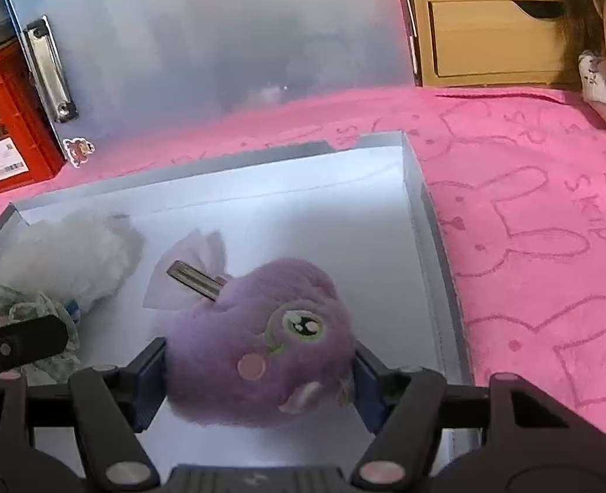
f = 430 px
Distance from the hair clip at (198,274) to the purple plush toy at (262,339)? I need it in meters. Return JSON.
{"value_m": 0.099}

How far does point (520,247) lie from the point of view of this shot? I need it in meters. Return JSON.
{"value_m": 0.213}

How much deeper does the hair clip at (198,274) sit in the image than point (10,386)? I need it in meters. Return JSON.
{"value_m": 0.142}

